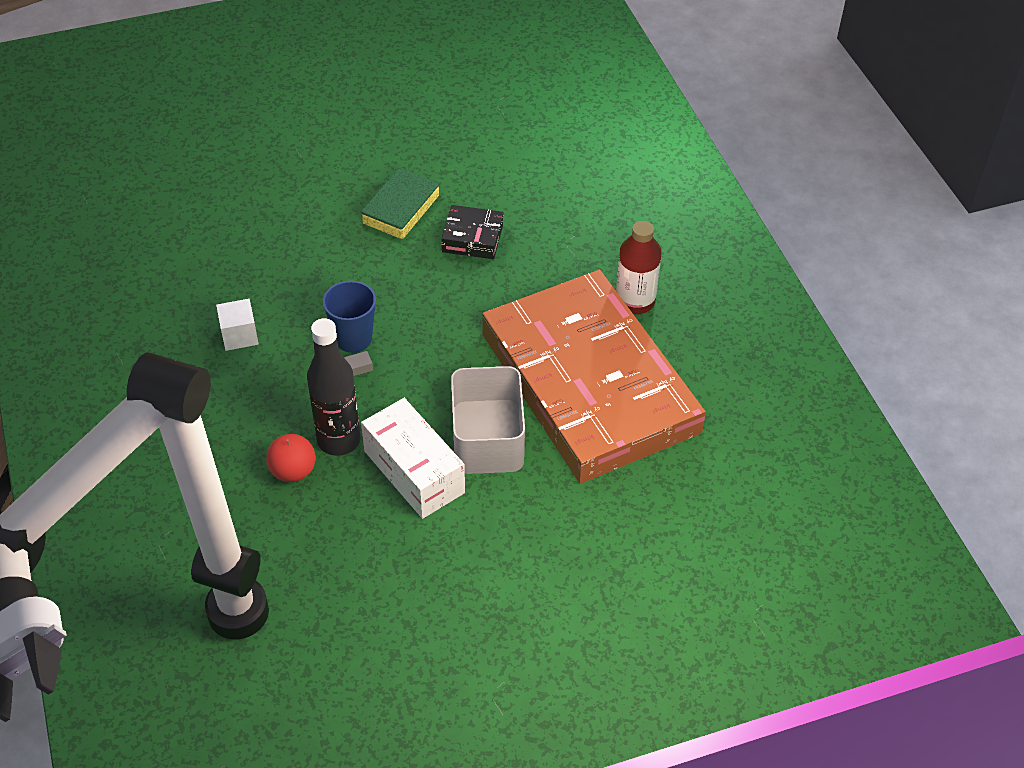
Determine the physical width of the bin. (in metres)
Approximately 0.10 metres.
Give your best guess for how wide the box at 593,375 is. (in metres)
Approximately 0.20 metres.
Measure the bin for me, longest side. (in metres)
Approximately 0.15 metres.
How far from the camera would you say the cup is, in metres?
Approximately 2.12 metres.
